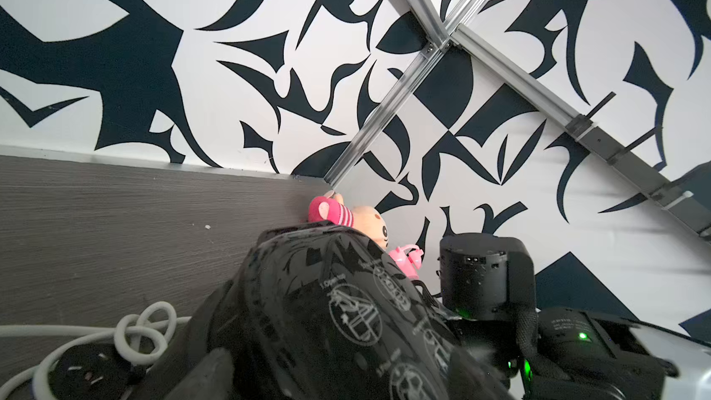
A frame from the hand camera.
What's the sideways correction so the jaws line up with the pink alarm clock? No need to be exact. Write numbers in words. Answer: one hundred thirty-six millimetres to the right
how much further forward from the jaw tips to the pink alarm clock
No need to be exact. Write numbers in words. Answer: three hundred fifty-eight millimetres
